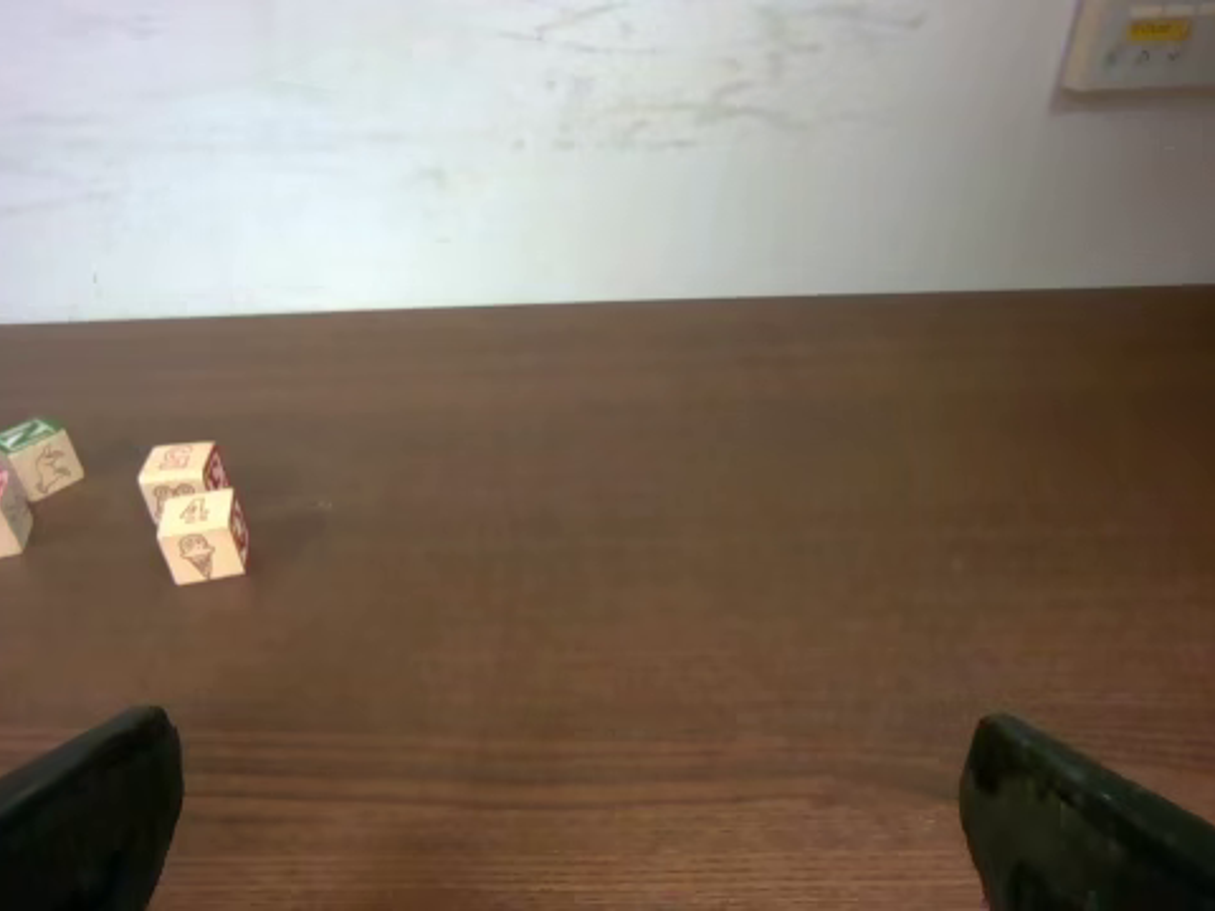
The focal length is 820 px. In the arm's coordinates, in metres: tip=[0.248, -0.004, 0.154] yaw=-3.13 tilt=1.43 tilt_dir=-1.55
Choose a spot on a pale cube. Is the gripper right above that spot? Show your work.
Pale cube: at (201, 527)
Going straight down, the gripper lands: below the image
Error right in the image ≈ -0.167 m
Error up in the image ≈ 0.222 m
Image right, in the arm's axes = (cos(yaw), sin(yaw)) = (cos(-3.13), sin(-3.13)) = (-1.000, -0.012)
Image up, in the arm's axes = (-sin(yaw), cos(yaw)) = (0.012, -1.000)
Move = error right * image right + error up * image up = -0.167 * (-1.000, -0.012) + 0.222 * (0.012, -1.000) = (0.170, -0.220) m
Target = tip + move = (0.248, -0.004) + (0.170, -0.220) = (0.418, -0.224) m
Length of the move = sqrt(0.170^2 + (-0.220)^2) = 0.278 m
Lined up (within 0.02 m)? 0.278 >= 0.02, so no
